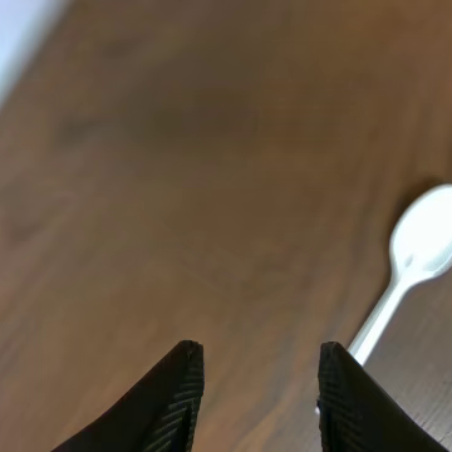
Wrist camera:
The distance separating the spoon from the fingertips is 19 centimeters.
